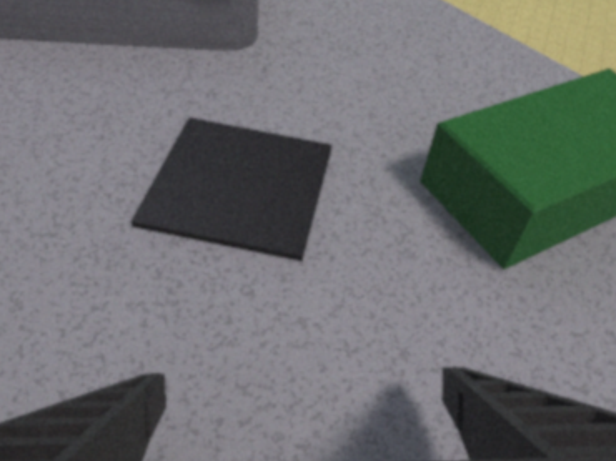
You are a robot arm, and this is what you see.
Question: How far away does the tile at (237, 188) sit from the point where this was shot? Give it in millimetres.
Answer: The estimated depth of the tile at (237, 188) from the camera is 200mm.

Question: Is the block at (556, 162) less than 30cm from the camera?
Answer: Yes

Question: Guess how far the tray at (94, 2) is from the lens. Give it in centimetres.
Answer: Measured from the camera, the tray at (94, 2) is 24.2cm away.

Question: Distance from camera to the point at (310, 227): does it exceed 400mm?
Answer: No

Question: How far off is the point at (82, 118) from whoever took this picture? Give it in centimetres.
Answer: The depth of the point at (82, 118) is 22.2cm.

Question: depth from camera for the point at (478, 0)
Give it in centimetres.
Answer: The range from the camera to the point at (478, 0) is 31.4cm.

